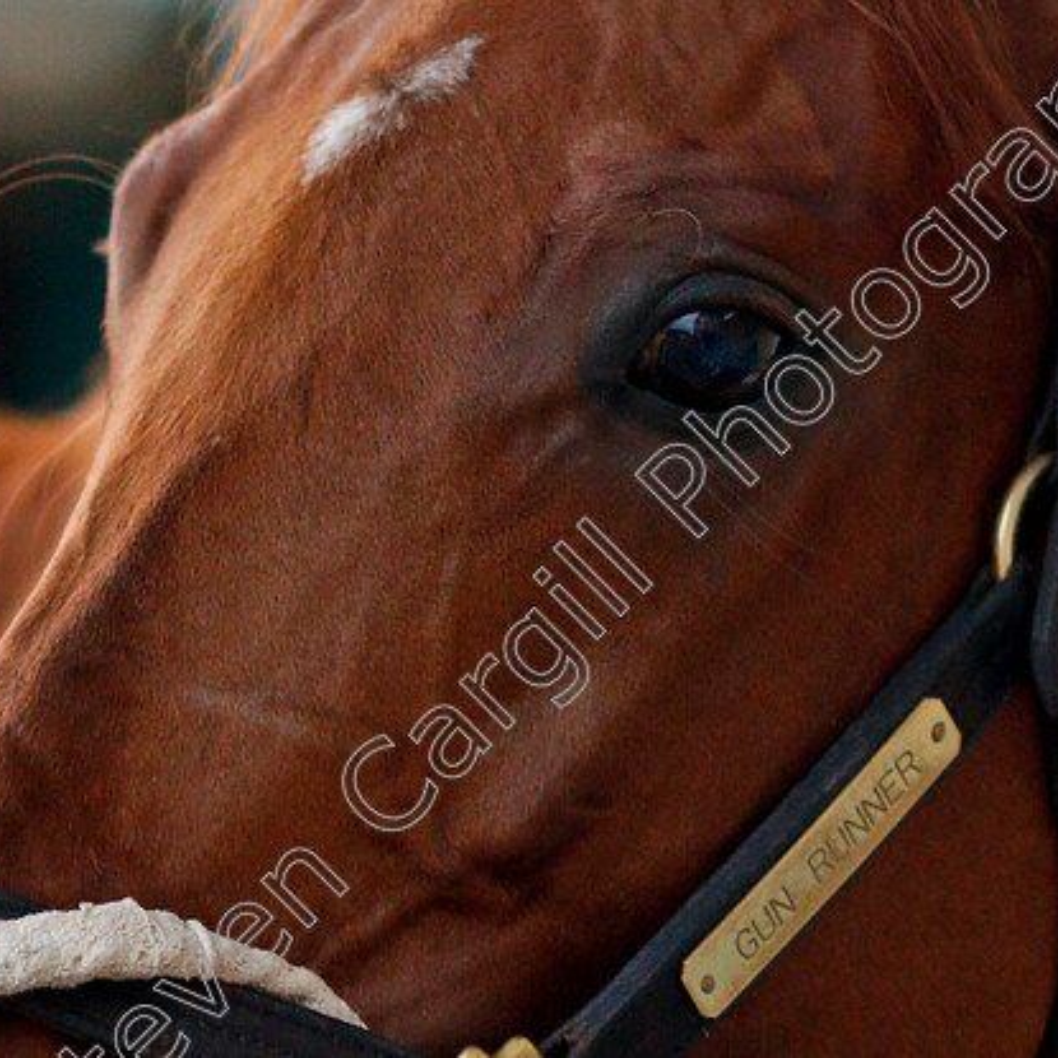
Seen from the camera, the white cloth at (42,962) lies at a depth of 51.8 centimeters.
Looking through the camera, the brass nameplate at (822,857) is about 58.1 centimeters away.
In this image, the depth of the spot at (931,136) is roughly 59.5 centimeters.
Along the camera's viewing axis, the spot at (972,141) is 59.6 centimeters out.
